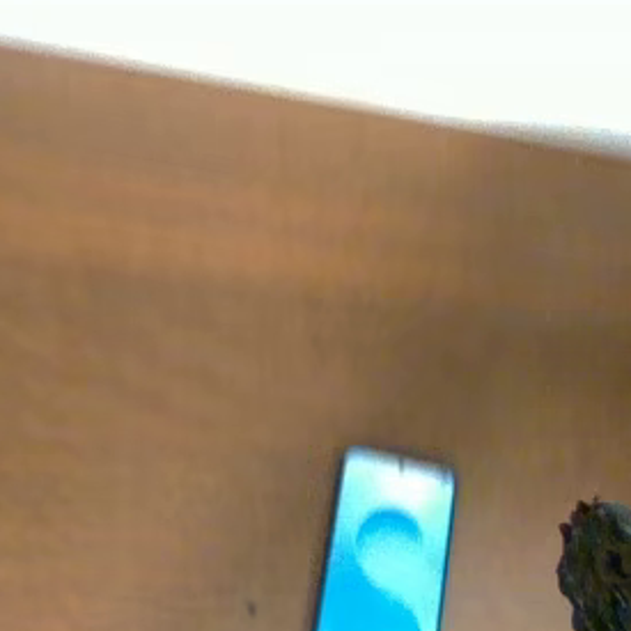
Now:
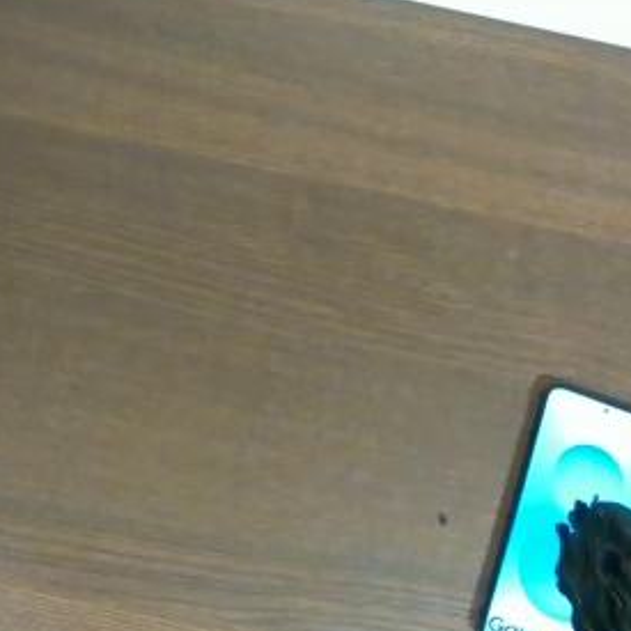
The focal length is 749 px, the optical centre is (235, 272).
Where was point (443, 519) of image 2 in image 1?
[252, 610]
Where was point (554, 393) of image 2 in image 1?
[351, 457]
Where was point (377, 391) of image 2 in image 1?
[173, 482]
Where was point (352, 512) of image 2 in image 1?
[156, 619]
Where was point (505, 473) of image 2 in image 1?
[310, 549]
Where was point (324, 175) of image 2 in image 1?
[100, 255]
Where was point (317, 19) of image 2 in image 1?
[82, 88]
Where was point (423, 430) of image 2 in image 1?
[223, 517]
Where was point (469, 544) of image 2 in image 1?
out of view
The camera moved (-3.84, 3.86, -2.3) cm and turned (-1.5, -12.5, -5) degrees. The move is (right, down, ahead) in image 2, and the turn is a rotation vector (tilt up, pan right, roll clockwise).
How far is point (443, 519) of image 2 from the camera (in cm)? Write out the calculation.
In image 1: (252, 610)
Lens distortion: small
Without the rotation = (252, 610) rotated by (1.5, 12.5, 5) degrees = (388, 602)
Shift in y = 602 − 519 = 83 px
Pixels from centre = 602 − 272 = 330 px
Depth = (focal length × move down − pixels from centre × move ahead) / shift = (749 × 3.86 − 330 × (-2.3)) / 83 = (2891.14 − (-759)) / 83 = 3650.14 / 83 = 44.0 cm
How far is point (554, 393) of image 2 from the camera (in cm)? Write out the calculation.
In image 1: (351, 457)
Lens distortion: small
Without the rotation = (351, 457) rotated by (1.5, 12.5, 5) degrees = (508, 464)
Shift in y = 464 − 393 = 71 px
Pixels from centre = 464 − 272 = 192 px
Depth = (focal length × move down − pixels from centre × move ahead) / shift = (749 × 3.86 − 192 × (-2.3)) / 71 = (2891.14 − (-441.6)) / 71 = 3332.74 / 71 = 46.9 cm
